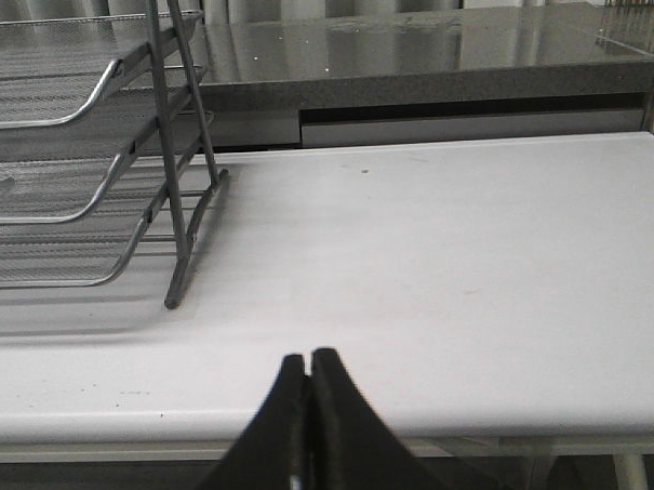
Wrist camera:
The rack at (42,222) closer than 68 cm to the fingertips? Answer yes or no. Yes
